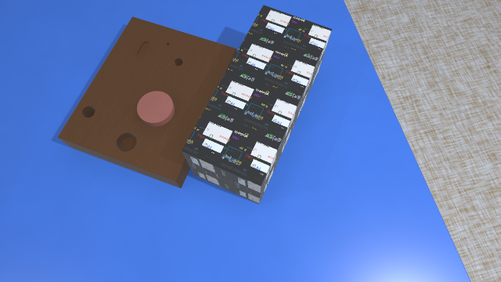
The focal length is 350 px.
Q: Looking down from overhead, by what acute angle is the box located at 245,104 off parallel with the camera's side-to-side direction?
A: 66°
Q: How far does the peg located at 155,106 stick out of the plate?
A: 1 cm
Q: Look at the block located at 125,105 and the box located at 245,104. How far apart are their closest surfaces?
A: 1 cm
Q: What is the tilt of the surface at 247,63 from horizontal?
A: 0°
